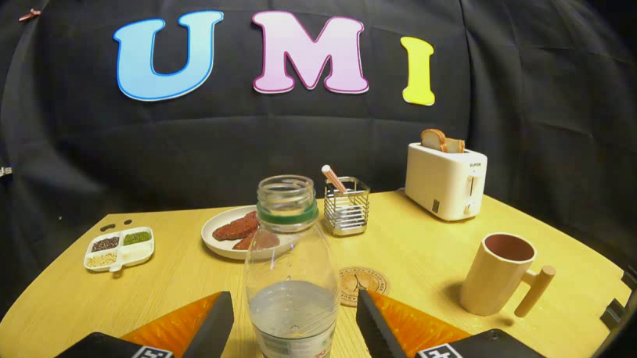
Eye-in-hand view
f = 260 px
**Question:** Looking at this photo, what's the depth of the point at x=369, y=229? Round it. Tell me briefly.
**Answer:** About 20 inches.

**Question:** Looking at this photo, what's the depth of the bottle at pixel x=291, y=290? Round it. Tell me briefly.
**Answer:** About 5 inches.

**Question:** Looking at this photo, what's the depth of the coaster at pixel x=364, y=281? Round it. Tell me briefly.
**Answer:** About 13 inches.

